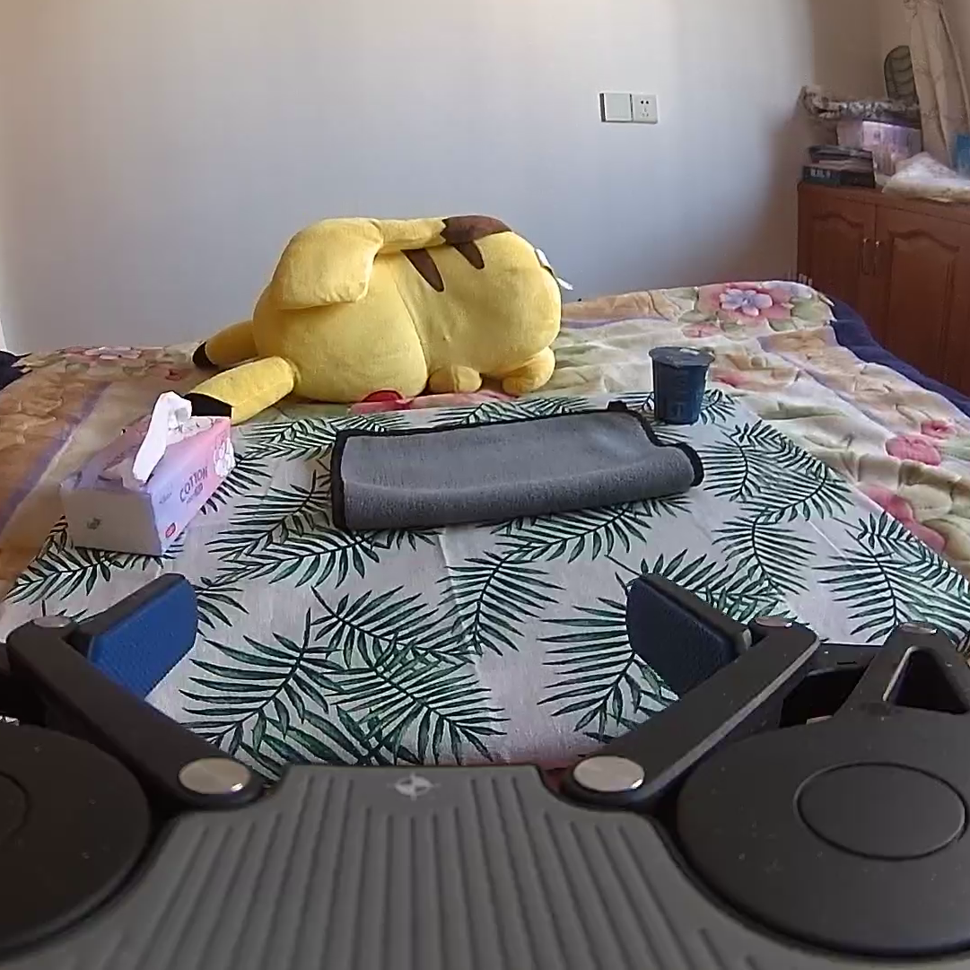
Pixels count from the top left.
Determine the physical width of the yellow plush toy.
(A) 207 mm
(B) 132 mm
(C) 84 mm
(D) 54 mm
(A)
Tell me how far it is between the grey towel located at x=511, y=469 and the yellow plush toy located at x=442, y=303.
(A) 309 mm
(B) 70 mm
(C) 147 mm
(A)
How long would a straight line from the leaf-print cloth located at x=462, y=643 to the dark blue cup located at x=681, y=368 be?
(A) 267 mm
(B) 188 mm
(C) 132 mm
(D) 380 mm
(D)
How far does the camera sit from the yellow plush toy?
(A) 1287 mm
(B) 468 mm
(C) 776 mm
(C)
